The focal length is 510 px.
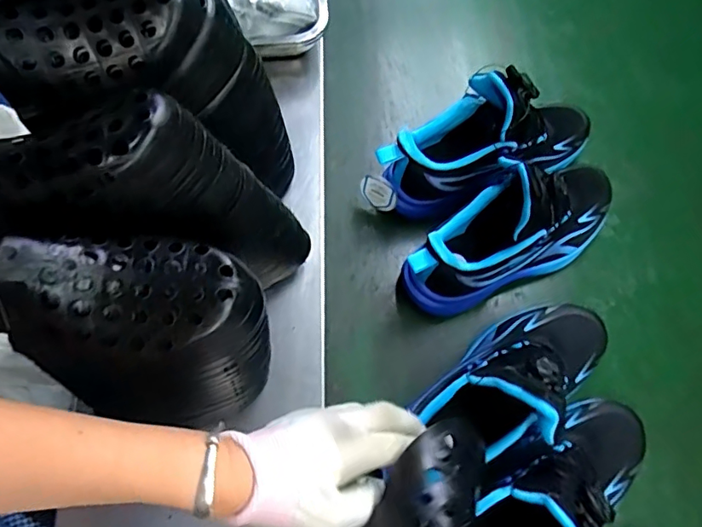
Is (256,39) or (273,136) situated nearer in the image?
(273,136)

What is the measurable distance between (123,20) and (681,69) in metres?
0.708

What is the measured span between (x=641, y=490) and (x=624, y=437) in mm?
64

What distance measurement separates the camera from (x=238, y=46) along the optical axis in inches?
16.02

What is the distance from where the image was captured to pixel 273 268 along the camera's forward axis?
492 mm

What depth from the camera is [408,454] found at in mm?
351

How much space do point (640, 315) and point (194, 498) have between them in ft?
1.618

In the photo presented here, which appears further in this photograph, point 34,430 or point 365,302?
point 365,302

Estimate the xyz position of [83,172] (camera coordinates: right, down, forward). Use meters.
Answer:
(-0.162, -0.055, 0.309)

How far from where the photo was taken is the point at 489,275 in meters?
0.500

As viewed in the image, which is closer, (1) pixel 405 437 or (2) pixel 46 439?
(2) pixel 46 439

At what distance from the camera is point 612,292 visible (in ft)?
1.869

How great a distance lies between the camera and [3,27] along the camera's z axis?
0.351 m

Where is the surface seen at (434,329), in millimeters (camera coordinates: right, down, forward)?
(91, 72, 559)

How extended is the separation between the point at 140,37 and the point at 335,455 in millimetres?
317

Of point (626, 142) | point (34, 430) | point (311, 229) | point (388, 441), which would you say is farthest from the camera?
point (626, 142)

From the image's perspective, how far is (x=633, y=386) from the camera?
0.519 metres

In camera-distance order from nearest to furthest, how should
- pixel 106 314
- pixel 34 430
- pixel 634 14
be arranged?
pixel 34 430
pixel 106 314
pixel 634 14

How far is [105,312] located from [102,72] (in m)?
0.182

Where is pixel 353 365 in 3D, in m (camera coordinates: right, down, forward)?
(0.002, 0.110, 0.552)

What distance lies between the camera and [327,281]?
558mm

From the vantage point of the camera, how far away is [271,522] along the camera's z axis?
0.303 metres

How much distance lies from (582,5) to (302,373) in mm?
654
